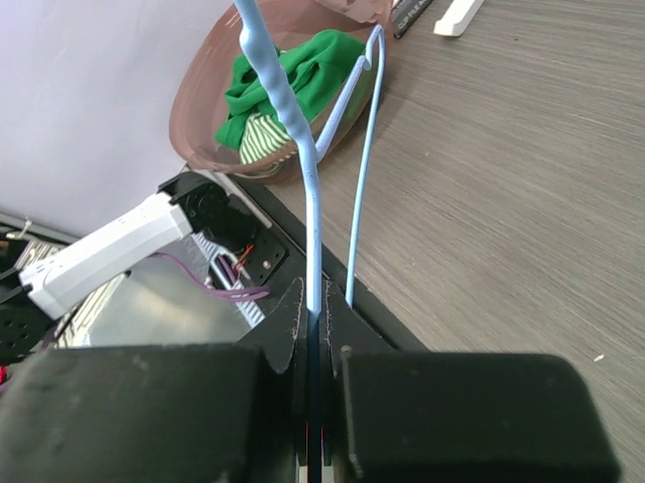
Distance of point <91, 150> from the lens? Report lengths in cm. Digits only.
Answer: 73.1
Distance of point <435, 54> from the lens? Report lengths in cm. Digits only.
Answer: 54.0
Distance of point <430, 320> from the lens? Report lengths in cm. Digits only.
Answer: 42.0
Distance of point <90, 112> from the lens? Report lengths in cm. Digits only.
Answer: 69.9
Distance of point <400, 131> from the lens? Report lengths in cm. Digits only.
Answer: 53.1
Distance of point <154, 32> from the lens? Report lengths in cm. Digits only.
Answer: 69.2
